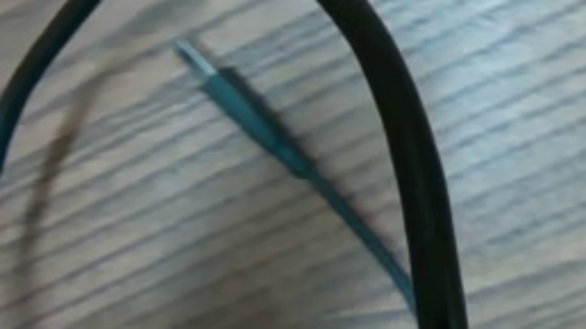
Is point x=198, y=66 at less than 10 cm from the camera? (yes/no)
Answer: no
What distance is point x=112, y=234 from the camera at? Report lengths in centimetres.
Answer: 22.9 cm
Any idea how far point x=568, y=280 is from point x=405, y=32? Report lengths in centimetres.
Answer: 9.0 cm
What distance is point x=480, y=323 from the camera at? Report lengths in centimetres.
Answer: 21.8 cm
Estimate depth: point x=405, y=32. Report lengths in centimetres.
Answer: 21.5 cm
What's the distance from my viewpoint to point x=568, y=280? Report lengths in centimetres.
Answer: 21.4 cm
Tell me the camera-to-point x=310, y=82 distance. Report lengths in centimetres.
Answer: 21.9 cm
